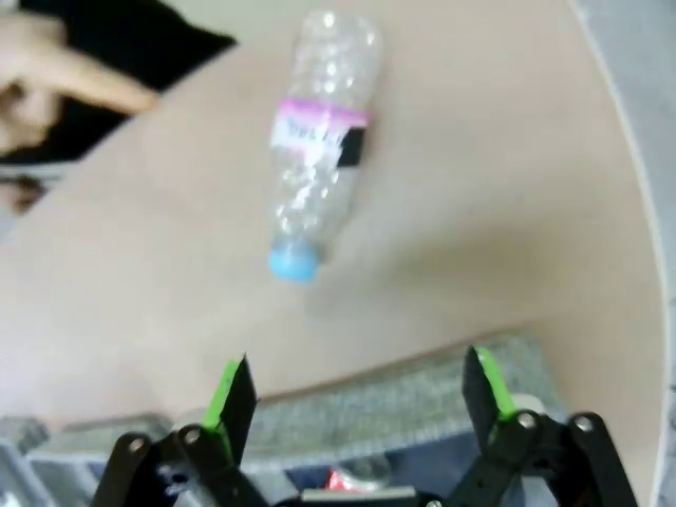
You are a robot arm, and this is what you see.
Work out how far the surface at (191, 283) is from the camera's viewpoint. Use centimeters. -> It's about 31.7 centimetres away.
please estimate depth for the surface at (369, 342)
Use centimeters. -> Looks like 28.1 centimetres.
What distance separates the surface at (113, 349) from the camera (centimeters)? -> Looks like 36.7 centimetres.
